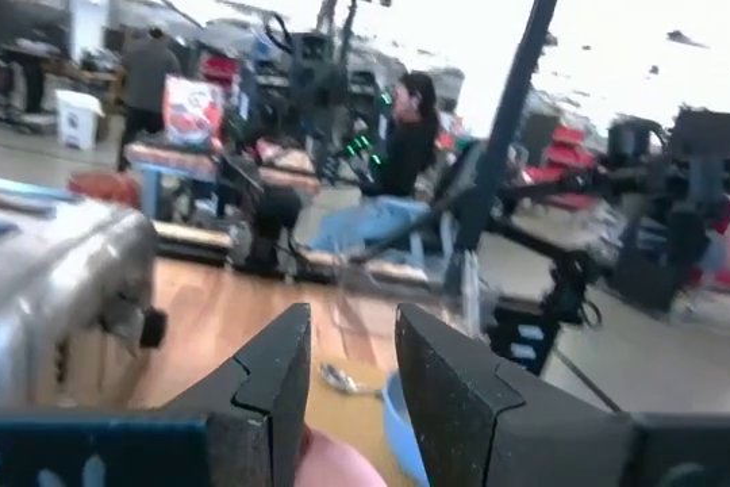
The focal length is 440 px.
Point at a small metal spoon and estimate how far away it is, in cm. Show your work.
Location: (341, 383)
Endpoints: (319, 370), (371, 396)
Apparent size = √((371 − 319)² + (396 − 370)²) = 58 px
Actual size ≈ 7.0 cm
Distance = focal length × actual size / apparent size = 440 × 7.0 / 58 = 53.1 cm
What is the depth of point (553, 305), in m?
0.880
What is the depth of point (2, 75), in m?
5.003
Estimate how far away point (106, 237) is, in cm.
34.5
